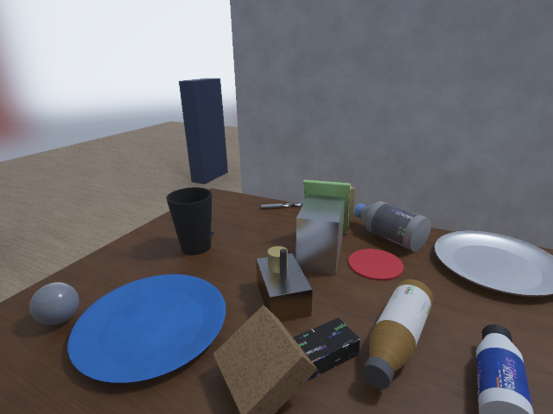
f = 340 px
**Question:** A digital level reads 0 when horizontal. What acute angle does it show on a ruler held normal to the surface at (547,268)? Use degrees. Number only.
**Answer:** 74

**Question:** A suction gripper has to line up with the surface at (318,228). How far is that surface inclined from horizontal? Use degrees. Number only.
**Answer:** 90

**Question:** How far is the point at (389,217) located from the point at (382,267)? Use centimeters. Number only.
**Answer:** 10.5

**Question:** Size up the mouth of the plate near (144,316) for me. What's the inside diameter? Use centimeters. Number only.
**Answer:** 19.2

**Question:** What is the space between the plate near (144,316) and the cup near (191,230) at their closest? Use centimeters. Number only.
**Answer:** 7.8

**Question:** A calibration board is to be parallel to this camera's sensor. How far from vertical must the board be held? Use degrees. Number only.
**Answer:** 24

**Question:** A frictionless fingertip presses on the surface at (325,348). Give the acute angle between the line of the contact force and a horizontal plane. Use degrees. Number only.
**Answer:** 90

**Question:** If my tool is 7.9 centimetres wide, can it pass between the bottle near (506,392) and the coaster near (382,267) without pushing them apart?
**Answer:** yes

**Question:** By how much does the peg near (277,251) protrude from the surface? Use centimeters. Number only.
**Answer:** 2.8

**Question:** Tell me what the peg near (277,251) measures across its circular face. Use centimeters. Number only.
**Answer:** 3.0

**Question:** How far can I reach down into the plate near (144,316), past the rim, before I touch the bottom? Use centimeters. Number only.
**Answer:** 1.1

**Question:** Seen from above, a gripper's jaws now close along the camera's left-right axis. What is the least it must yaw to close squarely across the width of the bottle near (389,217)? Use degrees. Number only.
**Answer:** 38

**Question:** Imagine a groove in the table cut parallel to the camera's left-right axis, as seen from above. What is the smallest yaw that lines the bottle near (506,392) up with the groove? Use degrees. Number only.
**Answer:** 63

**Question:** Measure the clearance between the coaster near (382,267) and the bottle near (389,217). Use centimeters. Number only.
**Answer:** 2.7

